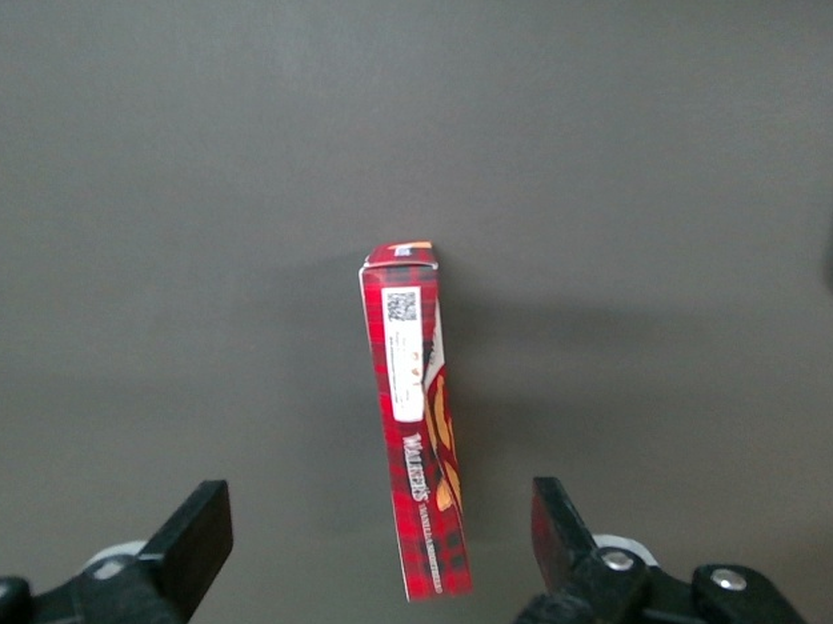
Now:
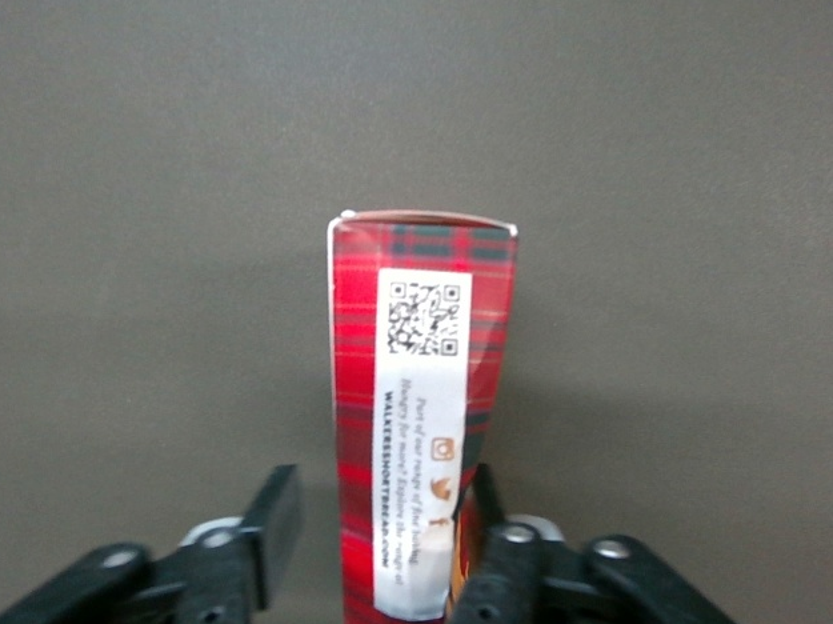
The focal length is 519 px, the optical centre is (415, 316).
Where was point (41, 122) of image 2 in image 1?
[184, 199]
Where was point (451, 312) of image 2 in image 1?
[412, 303]
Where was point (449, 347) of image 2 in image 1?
[413, 317]
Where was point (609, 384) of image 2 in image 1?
[518, 313]
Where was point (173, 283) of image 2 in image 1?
[268, 281]
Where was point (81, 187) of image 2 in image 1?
[210, 233]
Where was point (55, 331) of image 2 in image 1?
[207, 314]
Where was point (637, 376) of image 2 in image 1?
[534, 307]
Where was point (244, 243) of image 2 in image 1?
[304, 255]
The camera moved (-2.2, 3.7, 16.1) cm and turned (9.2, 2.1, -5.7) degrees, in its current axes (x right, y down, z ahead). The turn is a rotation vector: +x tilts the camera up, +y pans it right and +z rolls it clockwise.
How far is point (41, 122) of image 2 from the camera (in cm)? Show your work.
Match in image 1: (184, 199)
Lens distortion: small
With the camera's turn undone = (184, 199) rotated by (-9.2, -2.1, 5.7) degrees = (176, 260)
Disparity in y = 260 - 122 = 138 px
Pixels from centre = 260 - 316 = -56 px
Depth = (focal length · move down - pixels from centre · move ahead) / disparity = (519 · 3.7 - (-56) · 16.1) / 138 = (1920.3 - (-901.6)) / 138 = 2821.9 / 138 = 20.4 cm
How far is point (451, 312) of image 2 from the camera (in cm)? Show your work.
Match in image 1: (412, 303)
Lens distortion: small
With the camera's turn undone = (412, 303) rotated by (-9.2, -2.1, 5.7) degrees = (390, 385)
Disparity in y = 385 - 312 = 73 px
Pixels from centre = 385 - 316 = 69 px
Depth = (focal length · move down - pixels from centre · move ahead) / disparity = (519 · 3.7 - 69 · 16.1) / 73 = (1920.3 - 1110.9) / 73 = 809.4 / 73 = 11.1 cm
